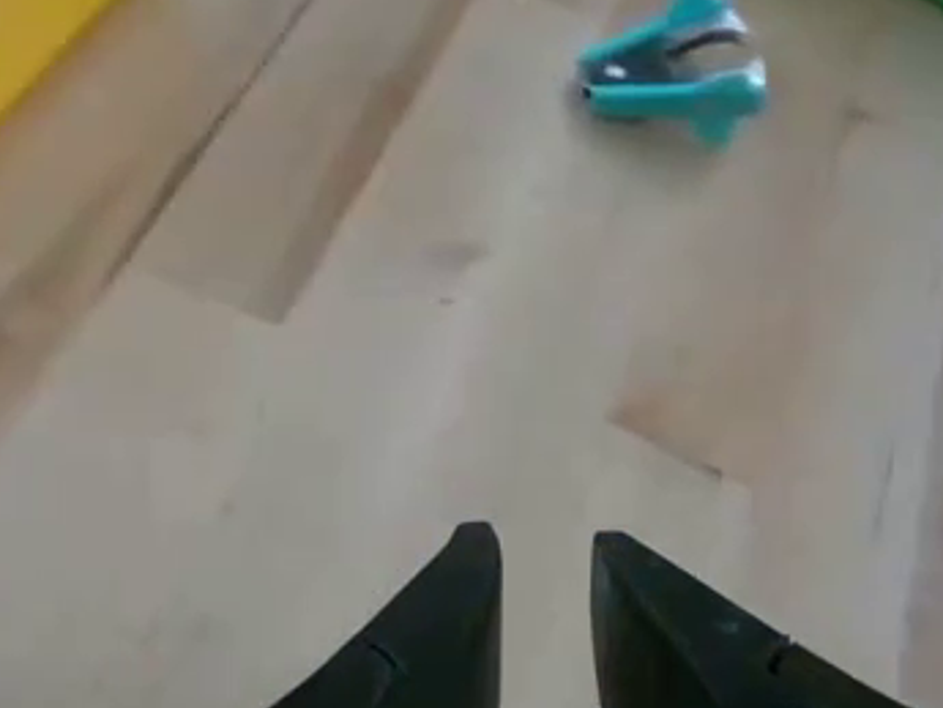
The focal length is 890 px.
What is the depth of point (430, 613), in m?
0.081
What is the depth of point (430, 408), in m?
0.235
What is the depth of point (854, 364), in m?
0.270
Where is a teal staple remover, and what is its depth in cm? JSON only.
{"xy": [643, 80], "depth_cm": 28.4}
